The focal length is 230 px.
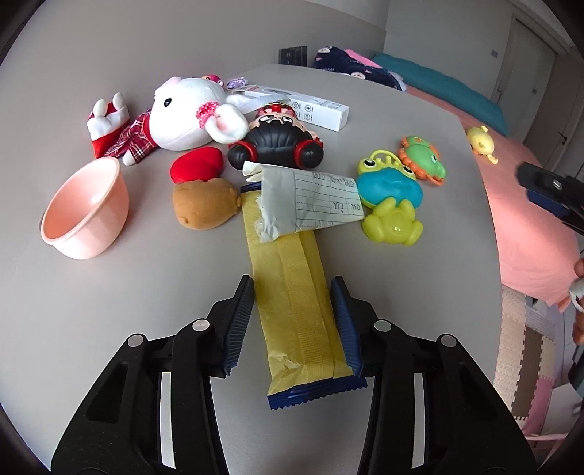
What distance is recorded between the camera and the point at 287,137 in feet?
0.475

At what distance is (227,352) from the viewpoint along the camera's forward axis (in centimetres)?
6.7

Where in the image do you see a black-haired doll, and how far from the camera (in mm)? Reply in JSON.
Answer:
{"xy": [276, 146], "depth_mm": 145}

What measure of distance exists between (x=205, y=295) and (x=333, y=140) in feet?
0.634

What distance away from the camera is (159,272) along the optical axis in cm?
12.7

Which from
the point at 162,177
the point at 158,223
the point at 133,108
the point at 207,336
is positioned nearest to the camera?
the point at 207,336

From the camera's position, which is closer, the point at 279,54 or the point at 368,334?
the point at 368,334

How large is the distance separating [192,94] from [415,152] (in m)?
0.208

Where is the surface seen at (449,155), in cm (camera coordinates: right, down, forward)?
(21.0, -10.6, 23.5)

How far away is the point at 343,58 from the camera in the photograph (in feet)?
1.792

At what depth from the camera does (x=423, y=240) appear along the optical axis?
15.0cm

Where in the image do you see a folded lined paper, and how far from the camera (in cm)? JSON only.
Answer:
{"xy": [314, 199], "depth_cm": 13.2}

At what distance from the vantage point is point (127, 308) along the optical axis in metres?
0.110

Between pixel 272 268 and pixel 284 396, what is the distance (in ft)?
0.212

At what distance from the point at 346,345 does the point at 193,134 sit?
19.5cm

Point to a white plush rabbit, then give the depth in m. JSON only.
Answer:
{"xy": [186, 113], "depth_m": 0.157}

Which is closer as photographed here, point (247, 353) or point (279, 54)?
point (247, 353)

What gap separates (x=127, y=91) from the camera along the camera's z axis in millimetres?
211

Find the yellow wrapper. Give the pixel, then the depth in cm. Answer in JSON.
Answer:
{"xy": [296, 311], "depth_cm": 10.3}

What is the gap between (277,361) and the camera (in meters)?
0.093

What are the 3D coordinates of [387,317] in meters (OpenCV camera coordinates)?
(0.055, 0.049, 0.116)

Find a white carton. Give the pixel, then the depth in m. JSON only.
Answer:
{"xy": [310, 110], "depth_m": 0.232}

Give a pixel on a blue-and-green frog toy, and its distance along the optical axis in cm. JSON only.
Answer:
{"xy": [391, 197], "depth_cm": 14.2}
